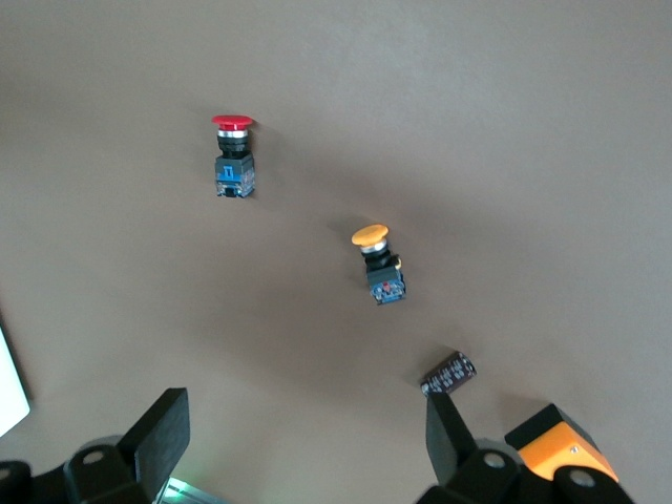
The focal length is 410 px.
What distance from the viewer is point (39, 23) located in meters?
0.410

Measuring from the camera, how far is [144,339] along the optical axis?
525 mm

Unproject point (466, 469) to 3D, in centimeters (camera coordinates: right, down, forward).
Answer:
(3.3, 5.5, 10.3)

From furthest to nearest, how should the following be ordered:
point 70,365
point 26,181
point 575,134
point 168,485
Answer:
point 168,485, point 70,365, point 26,181, point 575,134

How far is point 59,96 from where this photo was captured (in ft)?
1.418

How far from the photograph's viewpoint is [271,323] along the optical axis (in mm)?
493

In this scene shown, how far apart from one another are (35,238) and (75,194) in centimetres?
8.7

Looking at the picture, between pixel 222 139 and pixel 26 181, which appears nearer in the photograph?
pixel 222 139

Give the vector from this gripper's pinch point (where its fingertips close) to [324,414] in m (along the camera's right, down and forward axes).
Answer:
(-0.007, 0.150, 0.365)

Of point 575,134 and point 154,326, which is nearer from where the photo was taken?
point 575,134

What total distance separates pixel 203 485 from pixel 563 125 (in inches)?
26.10

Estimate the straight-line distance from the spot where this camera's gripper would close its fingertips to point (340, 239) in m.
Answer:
0.293

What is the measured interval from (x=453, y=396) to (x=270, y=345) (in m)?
0.233

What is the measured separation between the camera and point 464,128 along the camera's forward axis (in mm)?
395

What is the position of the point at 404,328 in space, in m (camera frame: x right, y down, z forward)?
(0.077, 0.087, 0.474)

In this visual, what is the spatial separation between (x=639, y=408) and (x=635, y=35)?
0.403 m

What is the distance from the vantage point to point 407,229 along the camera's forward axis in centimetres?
43.4

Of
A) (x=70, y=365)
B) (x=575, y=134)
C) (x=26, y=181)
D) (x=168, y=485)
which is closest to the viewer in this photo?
(x=575, y=134)

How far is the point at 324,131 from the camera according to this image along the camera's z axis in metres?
0.411

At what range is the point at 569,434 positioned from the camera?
43.7 cm

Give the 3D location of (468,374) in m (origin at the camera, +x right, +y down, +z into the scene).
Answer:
(0.147, 0.136, 0.456)

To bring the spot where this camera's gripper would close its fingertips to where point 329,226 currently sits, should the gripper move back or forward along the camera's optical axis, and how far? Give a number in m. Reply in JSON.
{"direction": "forward", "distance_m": 0.280}

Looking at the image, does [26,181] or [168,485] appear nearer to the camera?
[26,181]

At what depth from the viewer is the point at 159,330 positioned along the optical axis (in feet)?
1.697

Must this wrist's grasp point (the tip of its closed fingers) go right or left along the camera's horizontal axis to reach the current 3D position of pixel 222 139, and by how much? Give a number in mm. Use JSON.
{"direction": "left", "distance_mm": 102}

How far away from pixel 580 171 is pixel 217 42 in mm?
377

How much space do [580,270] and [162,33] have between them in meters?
0.492
